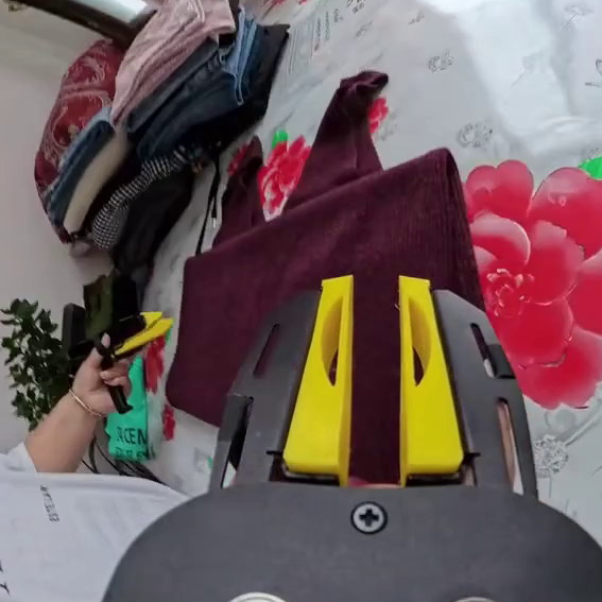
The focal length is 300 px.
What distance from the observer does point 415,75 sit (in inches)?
16.21

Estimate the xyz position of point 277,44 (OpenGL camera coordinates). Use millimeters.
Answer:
(-123, 877, -809)

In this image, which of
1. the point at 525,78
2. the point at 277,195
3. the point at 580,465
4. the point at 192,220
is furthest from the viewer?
the point at 192,220

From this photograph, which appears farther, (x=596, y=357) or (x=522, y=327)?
(x=522, y=327)

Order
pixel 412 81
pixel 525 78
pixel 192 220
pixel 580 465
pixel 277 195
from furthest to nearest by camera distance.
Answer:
pixel 192 220
pixel 277 195
pixel 412 81
pixel 525 78
pixel 580 465

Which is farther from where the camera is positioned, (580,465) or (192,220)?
(192,220)

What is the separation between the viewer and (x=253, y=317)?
0.547 m

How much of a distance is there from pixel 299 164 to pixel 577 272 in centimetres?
54.5

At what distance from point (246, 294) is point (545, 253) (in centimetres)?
48.9

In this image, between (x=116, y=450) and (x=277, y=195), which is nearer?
(x=277, y=195)

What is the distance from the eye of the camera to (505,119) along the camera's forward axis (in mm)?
285

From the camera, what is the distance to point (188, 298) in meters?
0.754

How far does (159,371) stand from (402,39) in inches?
45.59

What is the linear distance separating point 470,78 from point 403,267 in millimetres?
334

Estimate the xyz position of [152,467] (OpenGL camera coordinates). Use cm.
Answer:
(-55.3, -58.8, -93.1)

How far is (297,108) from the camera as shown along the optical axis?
26.18 inches

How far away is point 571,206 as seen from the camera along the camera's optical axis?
0.717 ft

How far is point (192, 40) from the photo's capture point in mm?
576

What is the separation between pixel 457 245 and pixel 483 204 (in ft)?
0.242

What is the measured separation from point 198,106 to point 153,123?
179 millimetres

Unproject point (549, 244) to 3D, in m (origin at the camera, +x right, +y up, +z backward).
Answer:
(0.255, 0.058, -0.235)

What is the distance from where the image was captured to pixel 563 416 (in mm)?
200

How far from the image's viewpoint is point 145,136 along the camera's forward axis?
0.850 metres
